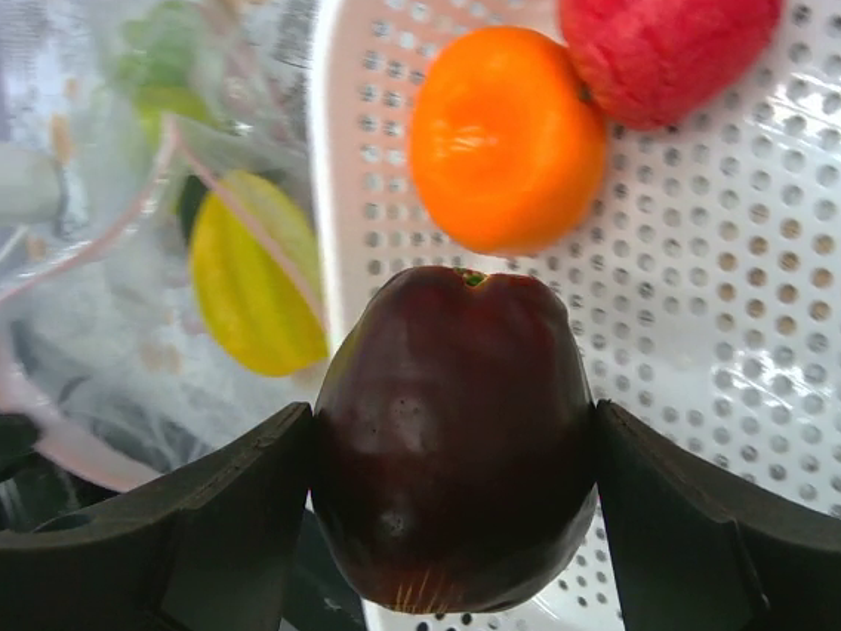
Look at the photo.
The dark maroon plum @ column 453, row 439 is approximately 6.0 centimeters in width.
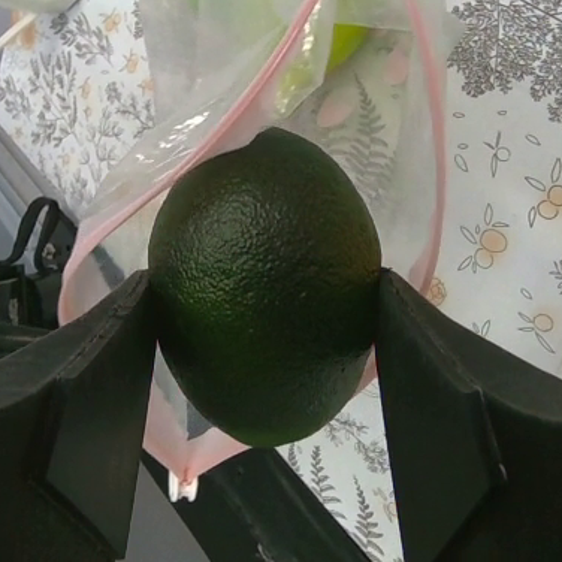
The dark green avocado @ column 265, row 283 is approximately 5.6 centimeters in width.
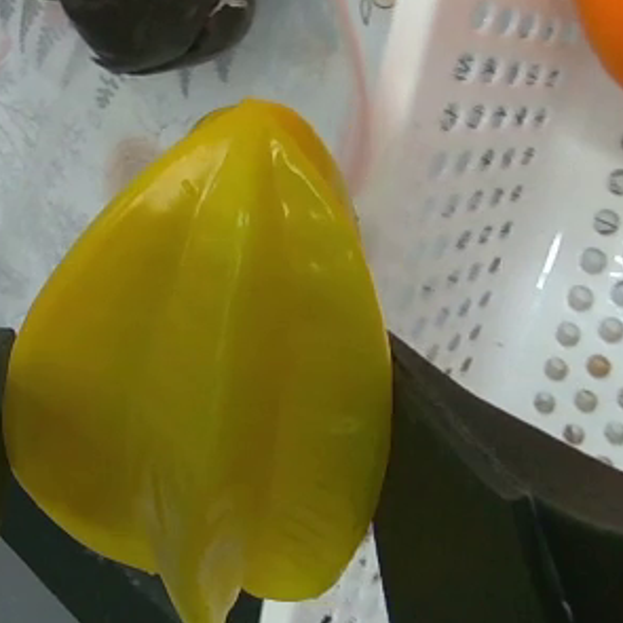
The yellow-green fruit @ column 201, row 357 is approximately 5.6 centimeters in width.
